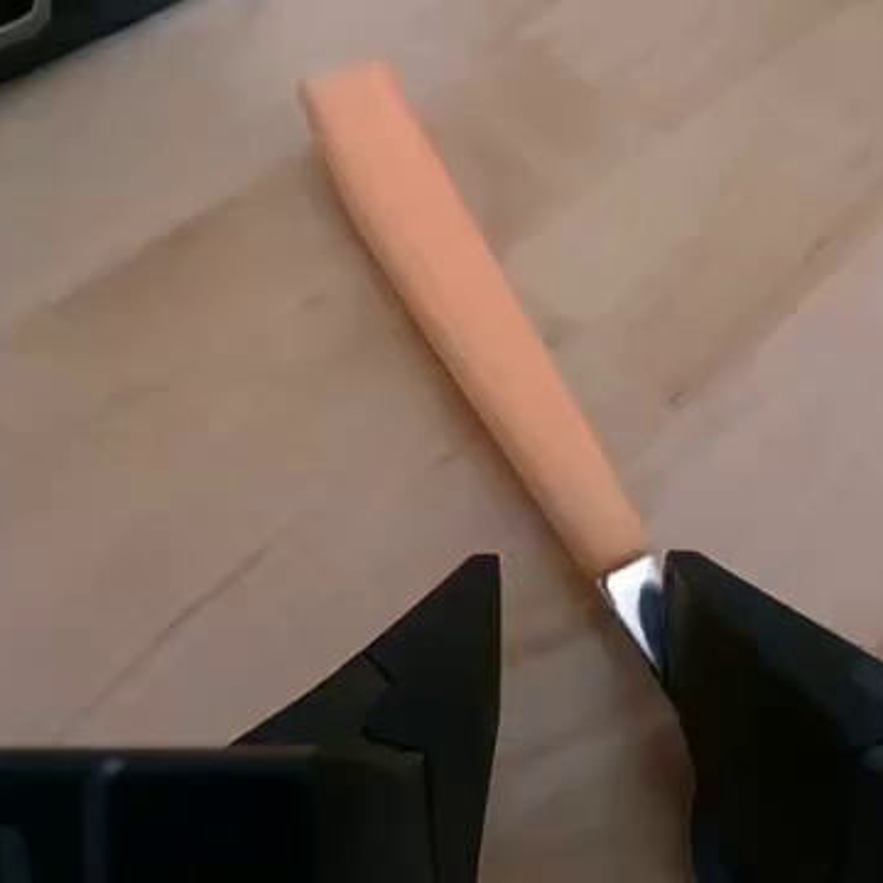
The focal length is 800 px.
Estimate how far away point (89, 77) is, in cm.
16.1
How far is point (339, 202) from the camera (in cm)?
14.9
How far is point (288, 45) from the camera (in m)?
0.170
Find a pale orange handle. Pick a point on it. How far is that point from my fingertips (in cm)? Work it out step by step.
Where the fingertips would meet: at (593, 581), depth ≈ 10.9 cm
Pale orange handle: at (393, 185), depth ≈ 14.0 cm
Forward = object depth − fingertip depth = 14.0 − 10.9 = 3.1 cm
Right of the fingertips ≈ -3.2 cm
Down from the fingertips ≈ -6.4 cm
Distance = √(forward² + right² + down²) = √(3.1² + (-3.2)² + (-6.4)²) = 7.8 cm
